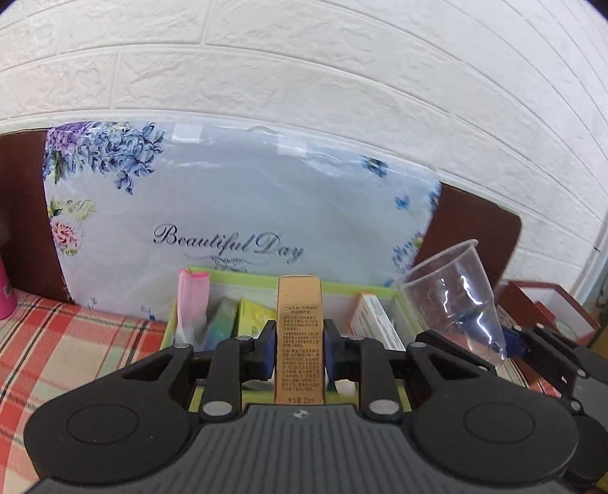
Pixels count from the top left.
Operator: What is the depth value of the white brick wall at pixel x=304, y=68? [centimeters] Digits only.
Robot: 24.7
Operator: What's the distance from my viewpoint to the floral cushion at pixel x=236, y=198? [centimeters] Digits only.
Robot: 28.6
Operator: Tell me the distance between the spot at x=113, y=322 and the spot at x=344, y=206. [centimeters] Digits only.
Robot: 34.1
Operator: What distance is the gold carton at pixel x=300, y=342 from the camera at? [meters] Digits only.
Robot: 0.133
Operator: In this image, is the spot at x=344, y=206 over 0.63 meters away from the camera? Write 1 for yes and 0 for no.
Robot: 0
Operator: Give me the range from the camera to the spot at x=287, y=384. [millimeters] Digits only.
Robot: 121
